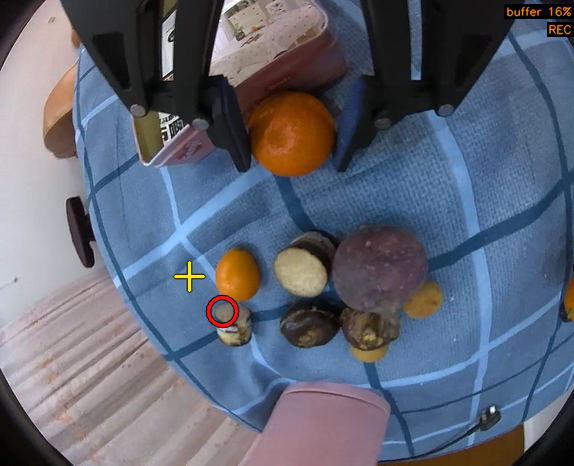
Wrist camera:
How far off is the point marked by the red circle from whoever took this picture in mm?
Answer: around 179 millimetres
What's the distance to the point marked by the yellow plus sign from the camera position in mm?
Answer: around 193 millimetres
